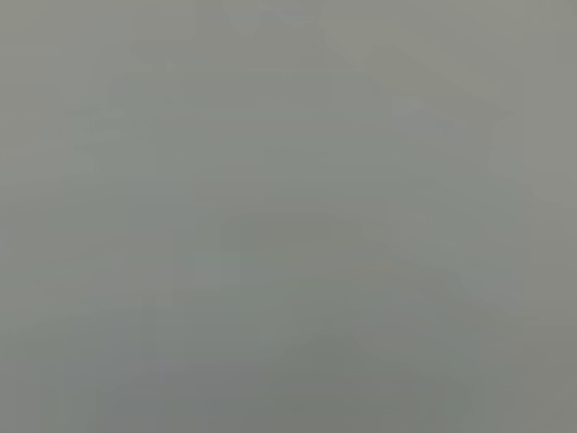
How far is point (x=167, y=29) from where the picture was taken?
Answer:
About 59.1cm
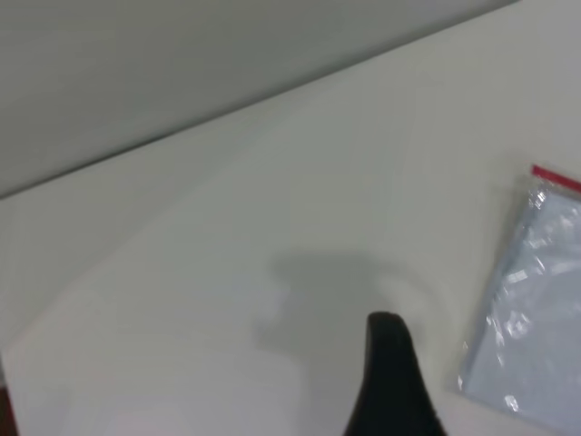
How far is the bag @ (x=545, y=175) from where the picture was taken?
Answer:
About 56.1cm
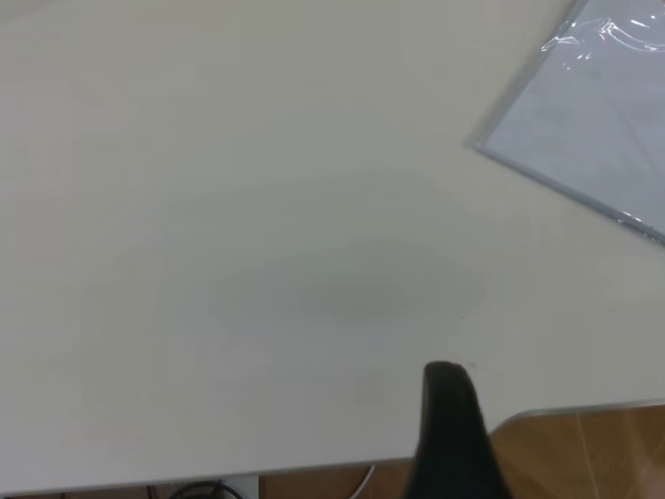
How far is the bag @ (x=589, y=134) from where the picture was taken?
Answer:
About 54.9cm
